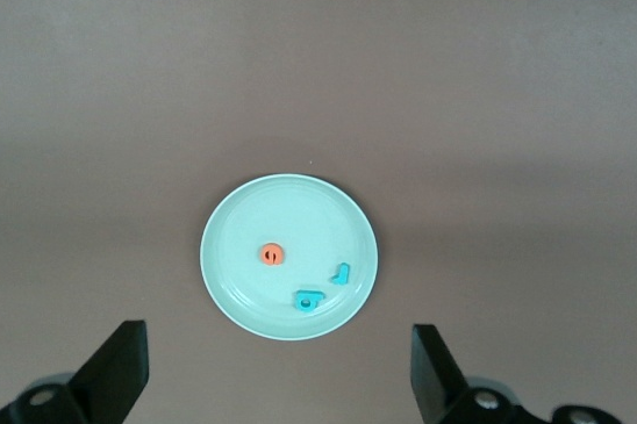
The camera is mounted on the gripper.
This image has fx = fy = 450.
The lateral correction needed for the green plate at pixel [243, 236] is to the left.
Along where the gripper points, the separation between its tips and the green plate at pixel [243, 236] is 35.1 cm.
